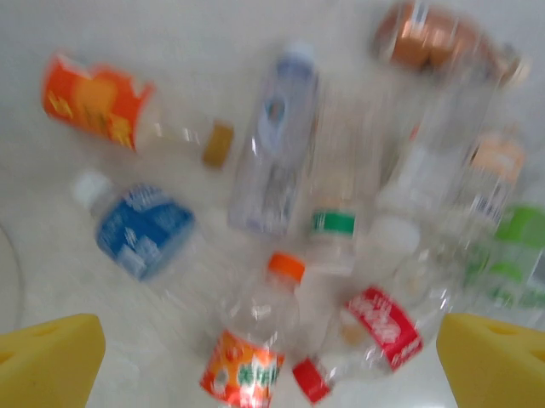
To get the red-labelled bottle at (375, 331) out of the picture by the shortest sideways route, do I slide it left or right?
A: left B: right
Answer:
B
To reach the red-labelled bottle at (375, 331) starting at the blue-labelled bottle at (140, 229), which would be the wrong way to move in the image, left or right?
A: right B: left
Answer:
B
From the camera's view, does putting your hand on the right side of the blue-labelled bottle at (140, 229) and pushing move the blue-labelled bottle at (140, 229) toward the orange-capped bottle at (255, 340)?
A: no B: yes
Answer:
A
If the image is revealed gradually from the bottom up, which of the blue-labelled bottle at (140, 229) or the orange-capped bottle at (255, 340) appears first?
A: the orange-capped bottle B: the blue-labelled bottle
Answer:
A
